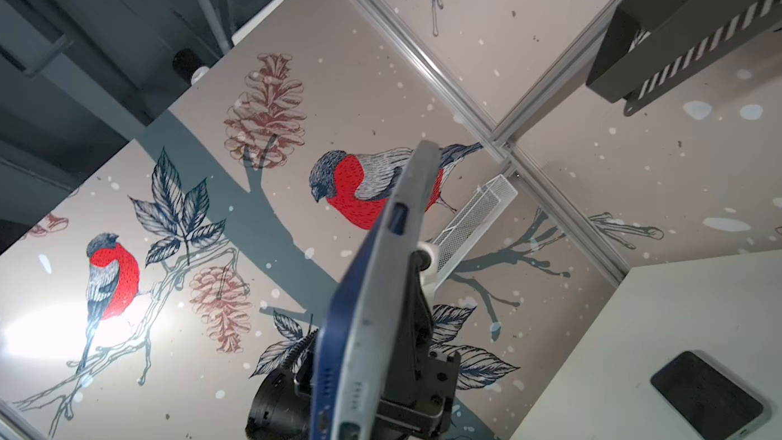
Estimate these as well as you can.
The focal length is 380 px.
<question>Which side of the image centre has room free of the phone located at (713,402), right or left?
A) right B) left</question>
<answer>B</answer>
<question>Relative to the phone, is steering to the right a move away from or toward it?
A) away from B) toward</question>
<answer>B</answer>
